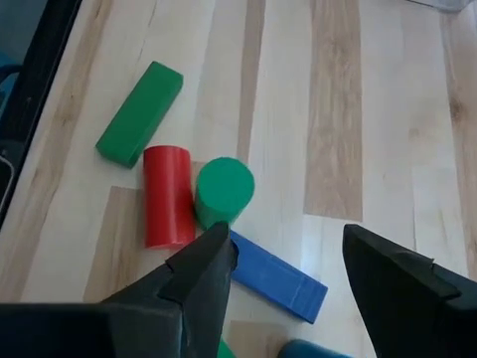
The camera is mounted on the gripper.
A gripper closing on the green bar seen at (140, 112) needs an opening of about 2.7 cm.
Ranking the upright green cylinder seen at (225, 189) and the red cylinder seen at (167, 194) by depth, the farther comes out as the red cylinder.
In this image, the depth of the blue bar seen at (274, 276) is roughly 19.8 cm.
